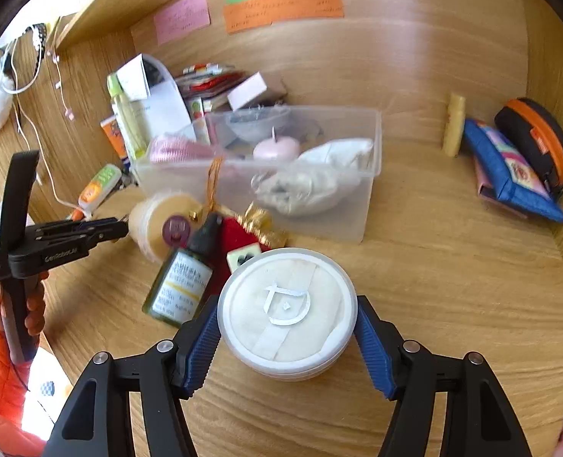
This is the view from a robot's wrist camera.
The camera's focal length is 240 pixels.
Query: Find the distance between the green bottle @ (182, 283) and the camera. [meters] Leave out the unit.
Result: 0.140
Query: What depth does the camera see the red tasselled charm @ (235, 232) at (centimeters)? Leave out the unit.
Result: 18.6
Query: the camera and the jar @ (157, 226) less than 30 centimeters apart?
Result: yes
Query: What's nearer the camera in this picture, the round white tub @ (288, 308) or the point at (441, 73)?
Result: round white tub @ (288, 308)
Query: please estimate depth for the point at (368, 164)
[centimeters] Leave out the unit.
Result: 19.4
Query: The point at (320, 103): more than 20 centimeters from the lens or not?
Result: yes
